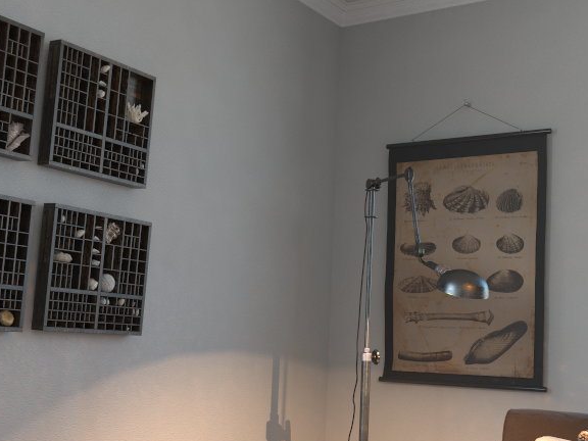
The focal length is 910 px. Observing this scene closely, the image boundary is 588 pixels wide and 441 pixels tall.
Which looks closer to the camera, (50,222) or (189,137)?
(50,222)

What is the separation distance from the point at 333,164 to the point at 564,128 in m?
1.14

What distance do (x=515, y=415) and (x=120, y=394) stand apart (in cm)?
145

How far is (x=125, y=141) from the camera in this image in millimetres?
3223

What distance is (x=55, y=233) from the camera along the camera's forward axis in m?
2.91

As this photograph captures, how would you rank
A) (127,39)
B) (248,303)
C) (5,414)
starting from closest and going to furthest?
(5,414) < (127,39) < (248,303)

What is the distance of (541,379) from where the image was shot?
3849 millimetres

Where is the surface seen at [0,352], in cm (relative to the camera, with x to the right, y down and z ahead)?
(-92, 41, 278)

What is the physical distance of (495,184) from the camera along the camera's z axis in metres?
4.08

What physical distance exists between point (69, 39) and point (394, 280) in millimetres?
1932

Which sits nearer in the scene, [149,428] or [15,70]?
[15,70]

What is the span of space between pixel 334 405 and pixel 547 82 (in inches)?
71.0

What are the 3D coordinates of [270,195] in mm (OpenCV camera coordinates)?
(-109, -111, 4087)

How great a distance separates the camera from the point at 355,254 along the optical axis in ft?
14.6

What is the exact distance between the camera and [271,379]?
403 centimetres

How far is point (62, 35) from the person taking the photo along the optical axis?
121 inches

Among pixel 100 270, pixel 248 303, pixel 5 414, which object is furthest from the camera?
pixel 248 303

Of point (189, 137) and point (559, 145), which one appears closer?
point (189, 137)

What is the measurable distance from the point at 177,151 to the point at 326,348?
141cm

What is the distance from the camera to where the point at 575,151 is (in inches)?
156

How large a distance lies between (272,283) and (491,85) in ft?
4.43

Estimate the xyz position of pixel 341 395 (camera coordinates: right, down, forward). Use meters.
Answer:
(0.23, 0.86, 4.40)

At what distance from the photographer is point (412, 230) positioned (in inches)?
168
